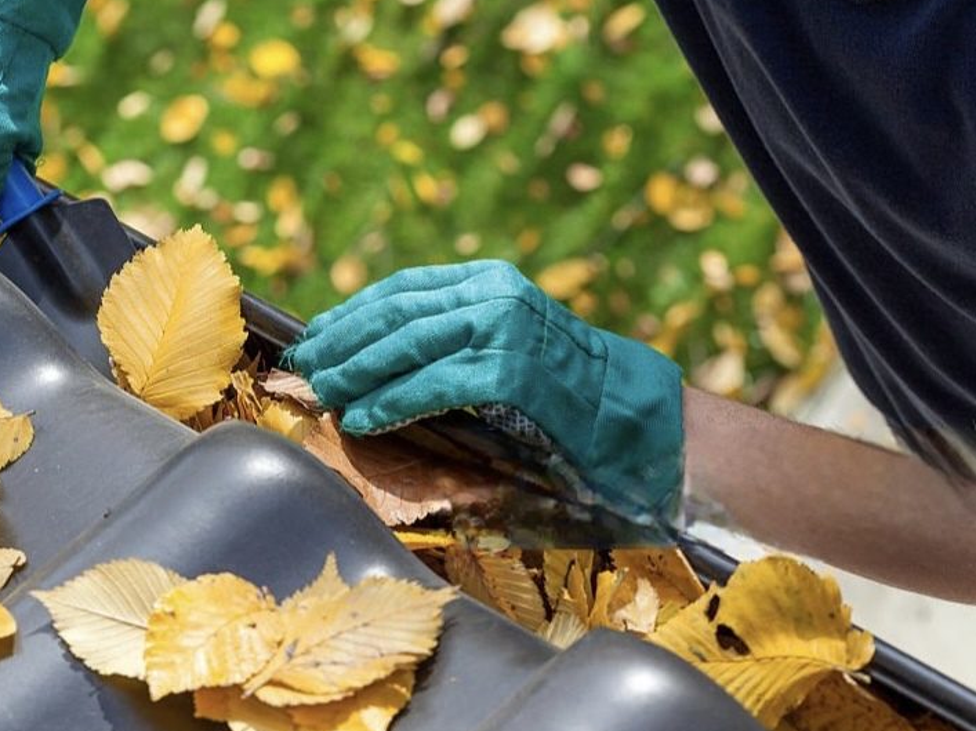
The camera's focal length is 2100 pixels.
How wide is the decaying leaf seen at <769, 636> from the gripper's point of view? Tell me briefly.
Around 7.9 centimetres across.
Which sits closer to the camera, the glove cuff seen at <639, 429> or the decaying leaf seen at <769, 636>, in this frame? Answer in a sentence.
The decaying leaf is nearer the lens.
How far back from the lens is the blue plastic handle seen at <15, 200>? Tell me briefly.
About 117.3 centimetres from the camera.
